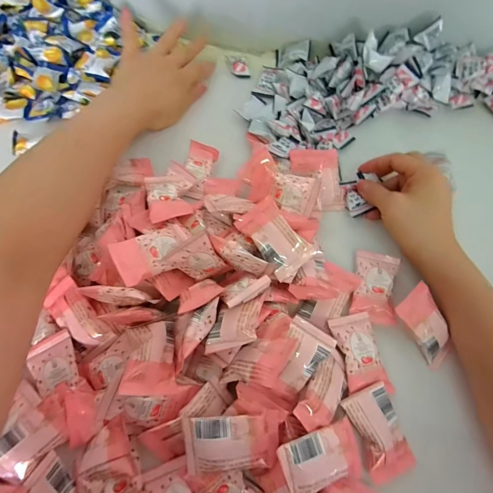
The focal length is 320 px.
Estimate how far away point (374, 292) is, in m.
0.298
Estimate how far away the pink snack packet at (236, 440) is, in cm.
22.4
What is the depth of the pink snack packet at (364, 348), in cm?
27.7
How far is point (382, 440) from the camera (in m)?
0.243
